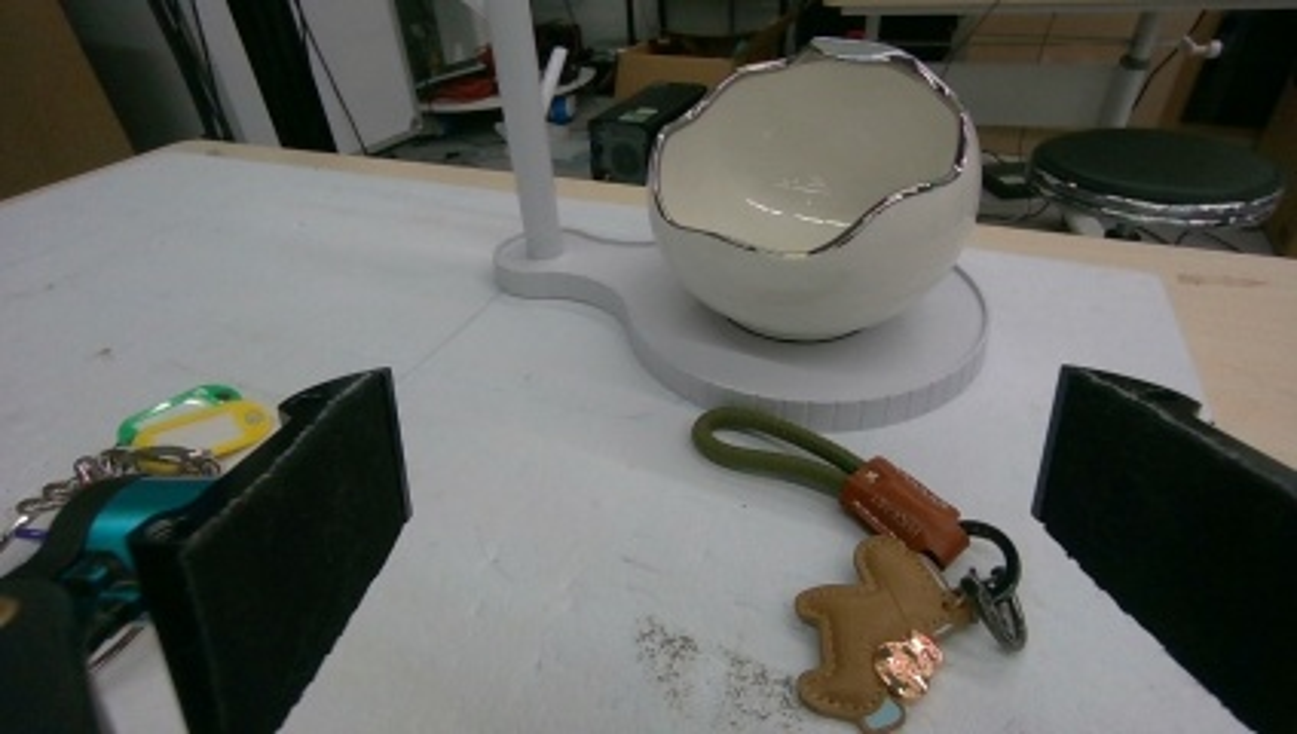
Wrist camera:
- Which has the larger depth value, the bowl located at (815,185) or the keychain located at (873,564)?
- The bowl
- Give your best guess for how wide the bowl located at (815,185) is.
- Approximately 5.0 inches
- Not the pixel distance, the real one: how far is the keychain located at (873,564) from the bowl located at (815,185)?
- Approximately 7.7 inches
